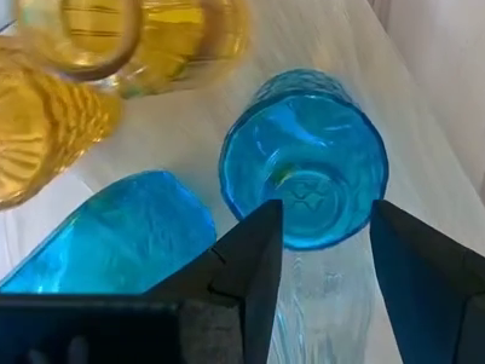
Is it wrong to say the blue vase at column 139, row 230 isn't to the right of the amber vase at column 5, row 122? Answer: yes
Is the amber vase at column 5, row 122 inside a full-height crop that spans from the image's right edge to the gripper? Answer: no
